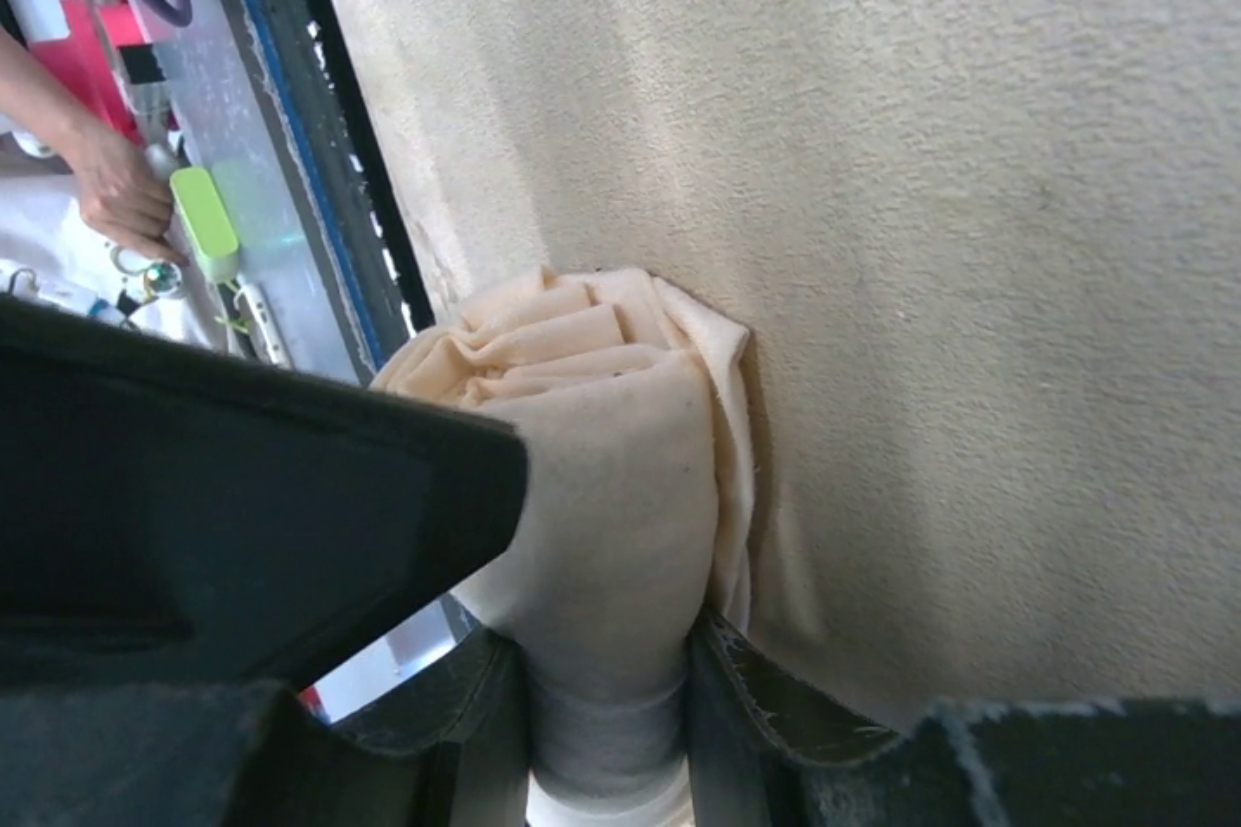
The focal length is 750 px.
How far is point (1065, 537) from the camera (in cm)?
7.7
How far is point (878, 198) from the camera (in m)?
0.081
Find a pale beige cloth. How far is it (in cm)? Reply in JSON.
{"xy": [584, 355], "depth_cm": 11.6}
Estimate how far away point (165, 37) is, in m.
0.517
